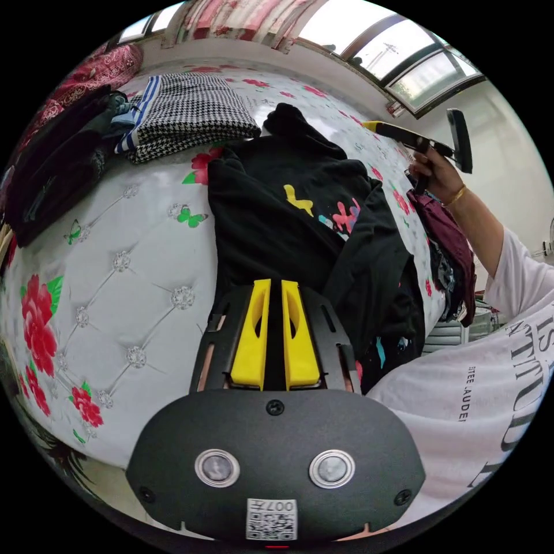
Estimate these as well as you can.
- What's the distance from my viewpoint to the spot at (326,160) (mm)?
- The camera is 344 mm from the spot at (326,160).
- Is the spot at (168,334) or the spot at (276,165) the nearer one?
- The spot at (168,334) is the nearer one.
- Quick one: depth of the spot at (224,175) (mm)?
- It's 218 mm away.
- Check whether the spot at (385,267) lies at a greater depth than the spot at (212,411). (yes/no)
- Yes
- Measure the spot at (224,175) to the spot at (385,267), straight line. (in mm)
- Just about 374 mm.
- In this picture, how far from the camera is the spot at (165,210) (mm)?
- It's 208 mm away.
- how far apart the spot at (276,165) and the spot at (165,210)
(in mm)
- Roughly 240 mm in a straight line.
